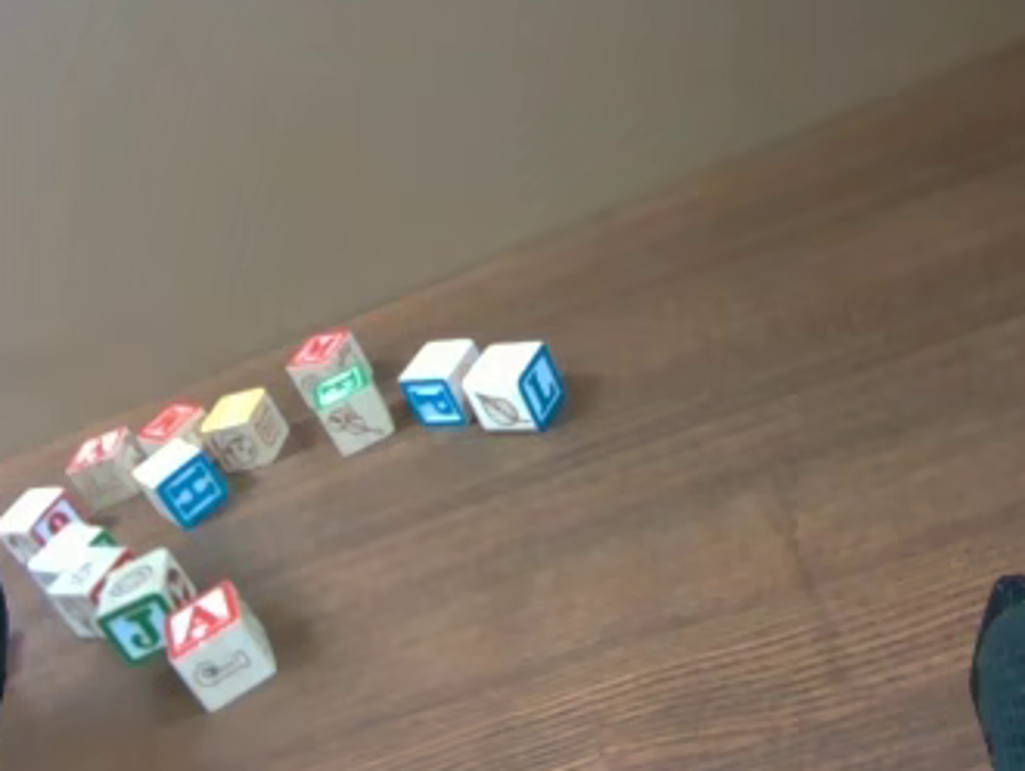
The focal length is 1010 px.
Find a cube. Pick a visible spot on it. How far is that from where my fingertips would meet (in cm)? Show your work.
Where the fingertips would meet: pixel (488, 625), depth ≈ 9.5 cm
Cube: pixel (222, 648), depth ≈ 37.3 cm
Forward = object depth − fingertip depth = 37.3 − 9.5 = 27.8 cm
Right of the fingertips ≈ -9.9 cm
Down from the fingertips ≈ 11.1 cm
Distance = √(forward² + right² + down²) = √(27.8² + (-9.9)² + 11.1²) = 31.5 cm
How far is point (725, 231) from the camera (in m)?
0.543
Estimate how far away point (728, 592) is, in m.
0.329
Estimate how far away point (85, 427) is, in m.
0.667
